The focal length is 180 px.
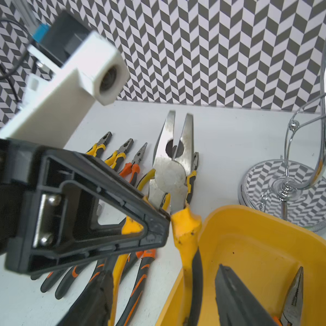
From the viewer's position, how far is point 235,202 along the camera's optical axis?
0.341m

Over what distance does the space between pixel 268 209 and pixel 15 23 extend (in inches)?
35.94

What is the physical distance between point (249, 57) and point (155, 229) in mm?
488

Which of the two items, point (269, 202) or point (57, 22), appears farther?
point (269, 202)

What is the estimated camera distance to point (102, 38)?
0.114 m

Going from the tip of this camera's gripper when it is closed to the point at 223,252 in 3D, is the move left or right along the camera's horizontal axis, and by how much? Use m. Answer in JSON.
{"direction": "right", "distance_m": 0.098}

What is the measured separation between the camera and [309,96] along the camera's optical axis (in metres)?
0.457

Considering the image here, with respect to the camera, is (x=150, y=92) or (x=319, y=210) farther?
(x=150, y=92)

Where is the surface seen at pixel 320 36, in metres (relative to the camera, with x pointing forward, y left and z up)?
(0.384, -0.305, 0.231)

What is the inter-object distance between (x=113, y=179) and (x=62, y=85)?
2.39 inches

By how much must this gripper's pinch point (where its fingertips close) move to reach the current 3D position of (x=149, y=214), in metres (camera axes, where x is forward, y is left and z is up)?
(0.011, 0.003, 0.026)

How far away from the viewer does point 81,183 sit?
0.320ft

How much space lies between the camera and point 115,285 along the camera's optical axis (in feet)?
0.404

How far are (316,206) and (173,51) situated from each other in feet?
1.534

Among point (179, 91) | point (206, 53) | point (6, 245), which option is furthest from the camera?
point (179, 91)

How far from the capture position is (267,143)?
1.405ft

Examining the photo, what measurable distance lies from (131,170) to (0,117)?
576 mm

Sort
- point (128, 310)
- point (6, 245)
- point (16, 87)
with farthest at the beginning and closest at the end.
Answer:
point (16, 87), point (128, 310), point (6, 245)

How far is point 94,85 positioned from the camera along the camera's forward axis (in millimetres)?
115

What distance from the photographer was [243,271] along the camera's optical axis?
10.43 inches

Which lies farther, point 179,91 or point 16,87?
point 16,87

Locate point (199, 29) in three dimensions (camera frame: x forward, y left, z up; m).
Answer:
(0.464, -0.088, 0.304)

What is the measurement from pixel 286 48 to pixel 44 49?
1.595 ft

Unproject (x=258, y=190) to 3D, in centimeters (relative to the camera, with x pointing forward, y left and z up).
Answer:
(32.7, -16.3, -4.6)

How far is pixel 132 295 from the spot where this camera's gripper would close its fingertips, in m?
0.213

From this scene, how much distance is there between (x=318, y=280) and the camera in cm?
22.1

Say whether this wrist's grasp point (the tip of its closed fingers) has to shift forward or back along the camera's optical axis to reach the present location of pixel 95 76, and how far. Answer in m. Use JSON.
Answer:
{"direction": "forward", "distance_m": 0.019}
